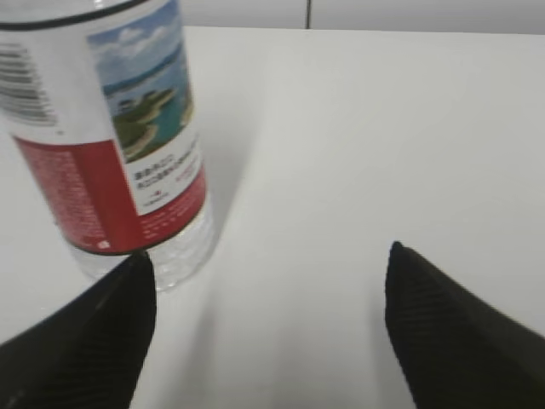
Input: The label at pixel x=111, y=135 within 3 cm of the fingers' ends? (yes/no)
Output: No.
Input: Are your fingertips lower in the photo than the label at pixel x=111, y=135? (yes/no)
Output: Yes.
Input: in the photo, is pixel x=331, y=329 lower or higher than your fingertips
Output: Lower.
